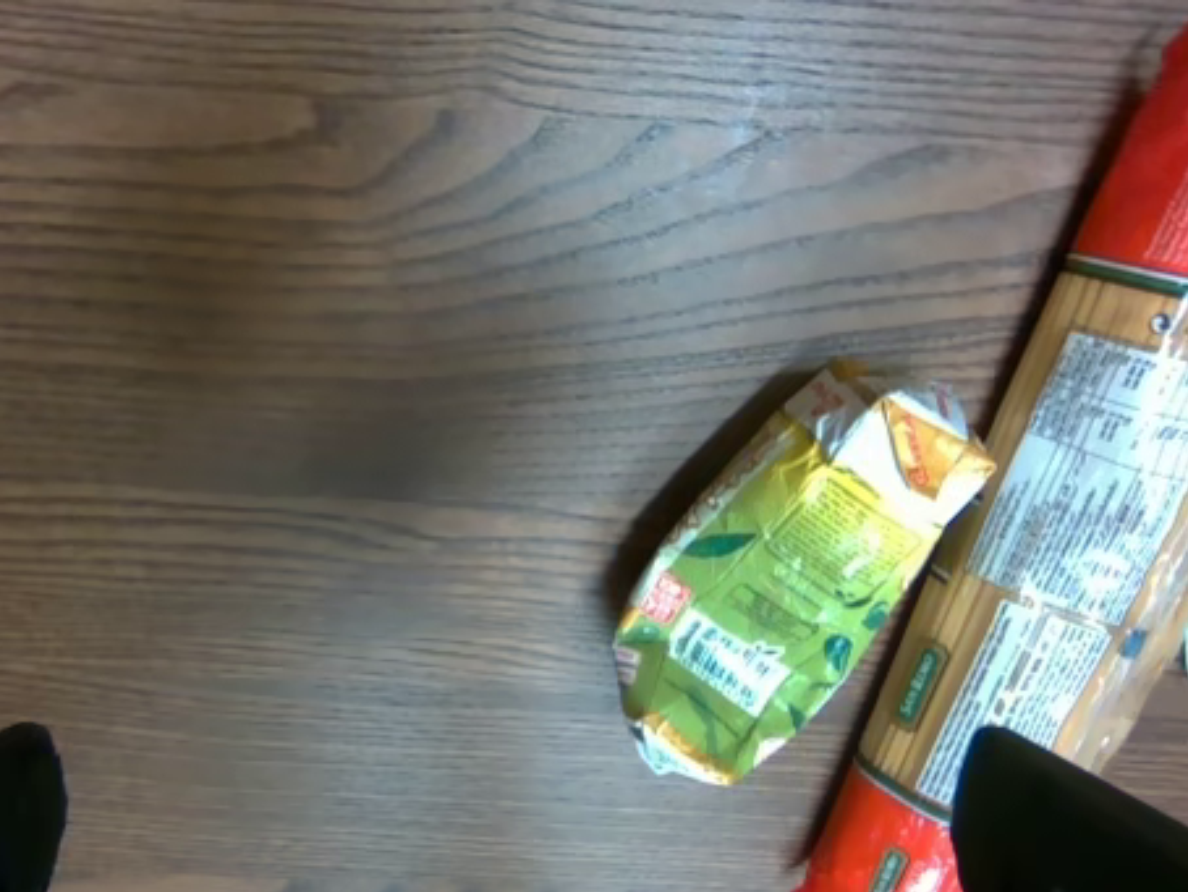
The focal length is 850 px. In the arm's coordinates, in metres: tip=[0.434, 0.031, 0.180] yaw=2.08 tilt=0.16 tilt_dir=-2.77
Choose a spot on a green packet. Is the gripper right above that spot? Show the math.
Green packet: at (791, 558)
Spot straight below the gripper: (481, 405)
Error right in the picture: about 0.089 m
Error up in the picture: about -0.034 m
Picture right, in the arm's axes = (cos(yaw), sin(yaw)) = (cos(2.08), sin(2.08)) = (-0.487, 0.873)
Picture up, in the arm's axes = (-sin(yaw), cos(yaw)) = (-0.873, -0.487)
Move = error right * picture right + error up * picture up = 0.089 * (-0.487, 0.873) + (-0.034) * (-0.873, -0.487) = (-0.014, 0.094) m
Goal = tip + move = (0.434, 0.031) + (-0.014, 0.094) = (0.420, 0.125) m
Distance to move = sqrt((-0.014)^2 + 0.094^2) = 0.095 m
Lined up (within 0.02 m)? 0.095 >= 0.02, so no
